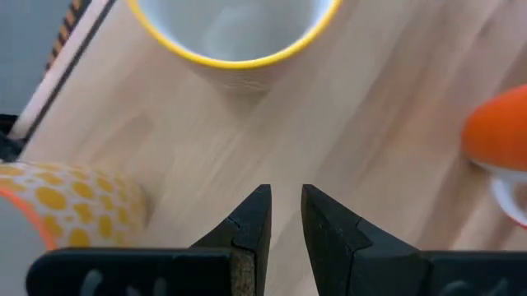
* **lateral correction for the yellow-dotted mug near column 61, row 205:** left
